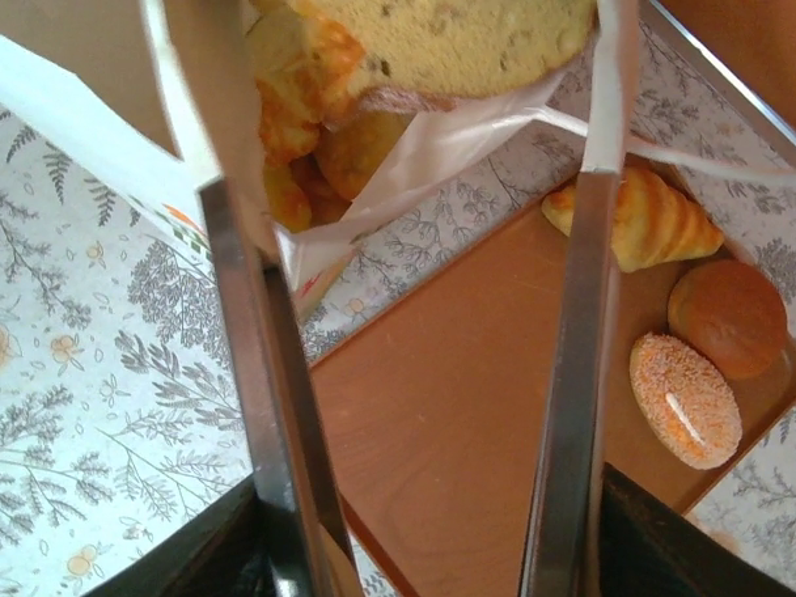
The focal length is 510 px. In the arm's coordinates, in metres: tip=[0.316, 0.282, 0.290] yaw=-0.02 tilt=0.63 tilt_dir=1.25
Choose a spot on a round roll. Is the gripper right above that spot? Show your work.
Round roll: pixel (728, 317)
Going straight down, the gripper lands at: (348, 415)
Error right in the image ~ 0.280 m
Error up in the image ~ 0.067 m
Image right, in the arm's axes = (cos(yaw), sin(yaw)) = (cos(-0.02), sin(-0.02)) = (1.000, -0.020)
Image up, in the arm's axes = (-sin(yaw), cos(yaw)) = (0.020, 1.000)
Move = error right * image right + error up * image up = 0.280 * (1.000, -0.020) + 0.067 * (0.020, 1.000) = (0.281, 0.061) m
Goal = tip + move = (0.316, 0.282) + (0.281, 0.061) = (0.597, 0.343) m
Distance to move = sqrt(0.281**2 + 0.061**2) = 0.288 m
Lined up (within 0.02 m)? 0.288 >= 0.02, so no
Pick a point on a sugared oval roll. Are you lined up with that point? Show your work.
Sugared oval roll: pixel (684, 399)
Going straight down, the gripper lands at: (348, 415)
Error right in the image ~ 0.236 m
Error up in the image ~ 0.007 m
Image right, in the arm's axes = (cos(yaw), sin(yaw)) = (cos(-0.02), sin(-0.02)) = (1.000, -0.020)
Image up, in the arm's axes = (-sin(yaw), cos(yaw)) = (0.020, 1.000)
Move = error right * image right + error up * image up = 0.236 * (1.000, -0.020) + 0.007 * (0.020, 1.000) = (0.236, 0.002) m
Goal = tip + move = (0.316, 0.282) + (0.236, 0.002) = (0.552, 0.284) m
Distance to move = sqrt(0.236**2 + 0.002**2) = 0.236 m
Lined up (within 0.02 m)? 0.236 >= 0.02, so no
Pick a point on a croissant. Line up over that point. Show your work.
Croissant: pixel (642, 216)
Going straight down, the gripper lands at: (348, 415)
Error right in the image ~ 0.209 m
Error up in the image ~ 0.139 m
Image right, in the arm's axes = (cos(yaw), sin(yaw)) = (cos(-0.02), sin(-0.02)) = (1.000, -0.020)
Image up, in the arm's axes = (-sin(yaw), cos(yaw)) = (0.020, 1.000)
Move = error right * image right + error up * image up = 0.209 * (1.000, -0.020) + 0.139 * (0.020, 1.000) = (0.212, 0.135) m
Goal = tip + move = (0.316, 0.282) + (0.212, 0.135) = (0.528, 0.417) m
Distance to move = sqrt(0.212**2 + 0.135**2) = 0.251 m
Lined up already (within 0.02 m)? 0.251 >= 0.02, so no
